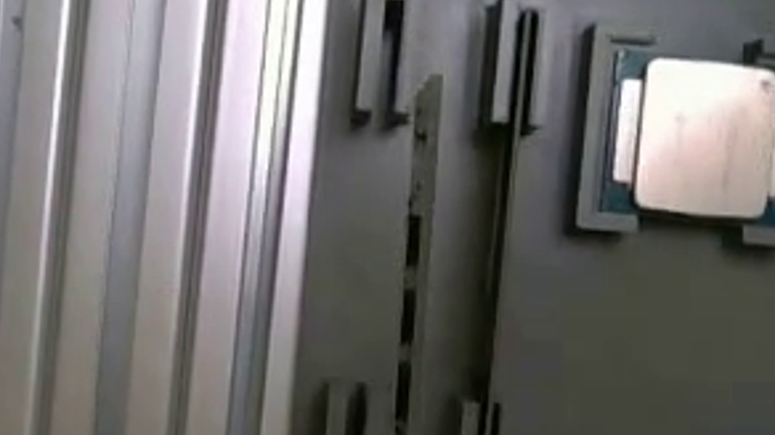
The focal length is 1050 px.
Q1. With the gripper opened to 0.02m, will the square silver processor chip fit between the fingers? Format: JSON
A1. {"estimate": false}

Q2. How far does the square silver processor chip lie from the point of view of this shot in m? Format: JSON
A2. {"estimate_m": 0.286}

